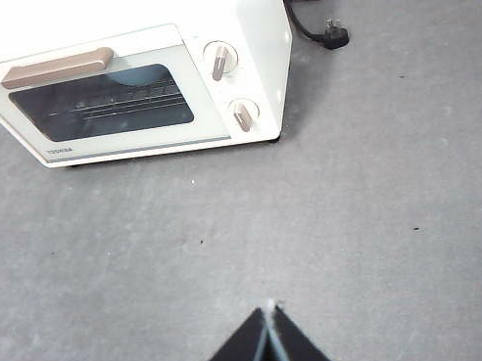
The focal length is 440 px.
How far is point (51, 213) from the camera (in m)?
0.636
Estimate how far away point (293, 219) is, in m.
0.516
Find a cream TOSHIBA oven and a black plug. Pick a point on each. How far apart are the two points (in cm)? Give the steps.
Cream TOSHIBA oven: pixel (90, 82), depth: about 53.3 cm
Black plug: pixel (336, 34), depth: about 65.6 cm
Gap across the image: about 33.4 cm
Depth gap = 65.6 - 53.3 = 12.3 cm
Distance = sqrt(gap across the image^2 + depth gap^2) = sqrt(33.4^2 + 12.3^2) = 35.6 cm
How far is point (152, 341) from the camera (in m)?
0.479
